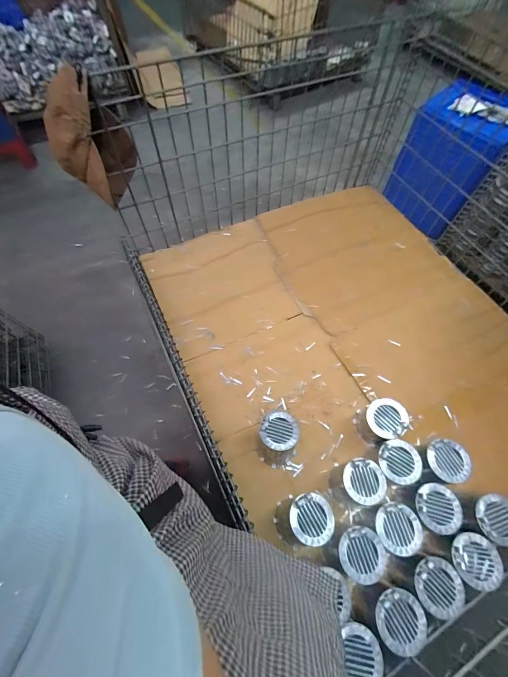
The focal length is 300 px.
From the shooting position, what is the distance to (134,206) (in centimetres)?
87.8

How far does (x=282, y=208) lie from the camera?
3.662 feet

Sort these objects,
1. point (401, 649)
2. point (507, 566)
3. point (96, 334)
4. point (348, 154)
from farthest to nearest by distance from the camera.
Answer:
point (96, 334), point (348, 154), point (507, 566), point (401, 649)

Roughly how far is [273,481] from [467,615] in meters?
0.400

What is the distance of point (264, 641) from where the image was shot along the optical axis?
0.341m

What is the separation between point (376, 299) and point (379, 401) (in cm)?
38.2

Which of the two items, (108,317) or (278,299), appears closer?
(278,299)

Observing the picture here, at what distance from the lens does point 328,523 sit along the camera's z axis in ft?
1.888

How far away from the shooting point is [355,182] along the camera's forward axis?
1243 millimetres

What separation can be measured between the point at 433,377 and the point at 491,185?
0.875m

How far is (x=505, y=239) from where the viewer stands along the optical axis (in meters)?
1.215

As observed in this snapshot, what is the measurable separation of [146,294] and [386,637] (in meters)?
0.884

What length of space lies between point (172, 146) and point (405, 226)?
864 mm

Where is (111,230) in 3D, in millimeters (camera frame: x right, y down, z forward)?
(-736, -556, 1541)

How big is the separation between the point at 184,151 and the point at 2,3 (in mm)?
1956

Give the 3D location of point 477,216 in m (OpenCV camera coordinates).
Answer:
(0.934, -0.512, 1.250)

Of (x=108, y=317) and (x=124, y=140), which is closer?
(x=124, y=140)

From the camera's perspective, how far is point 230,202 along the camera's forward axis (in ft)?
3.335

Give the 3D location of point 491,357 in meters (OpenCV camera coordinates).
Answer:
(0.697, 0.056, 0.877)

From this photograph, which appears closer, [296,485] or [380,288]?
[296,485]

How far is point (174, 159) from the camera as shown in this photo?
2.726ft

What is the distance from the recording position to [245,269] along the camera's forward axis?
101.0 centimetres

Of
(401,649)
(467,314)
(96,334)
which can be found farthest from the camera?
(96,334)
